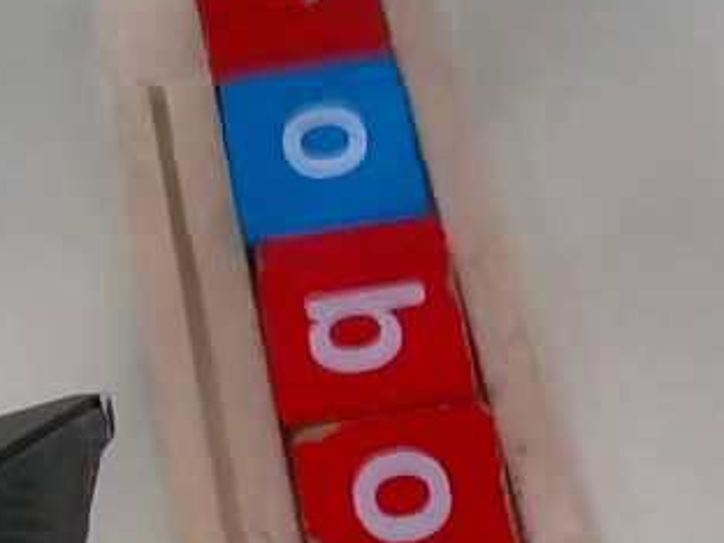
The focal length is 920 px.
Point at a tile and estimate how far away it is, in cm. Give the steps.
Position in the image: (404, 497)
Edges: (307, 535), (508, 498)
Apparent size = sqrt((508 - 307)^2 + (535 - 498)^2) = 204 px
True size: about 2.9 cm
Distance from the camera = focal length * true size / apparent size = 920 * 2.9 / 204 = 13.1 cm
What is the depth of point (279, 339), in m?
0.139
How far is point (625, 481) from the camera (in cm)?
13.9
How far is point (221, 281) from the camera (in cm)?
15.0
